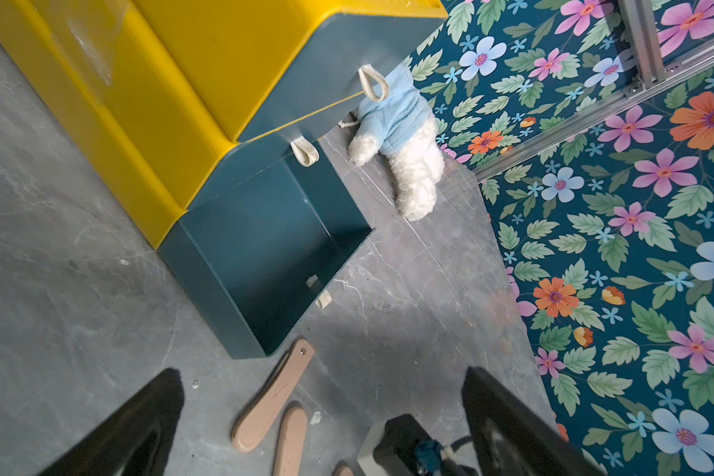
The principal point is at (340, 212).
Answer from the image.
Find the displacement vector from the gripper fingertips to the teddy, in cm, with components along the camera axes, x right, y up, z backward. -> (11.3, 18.8, -37.1)
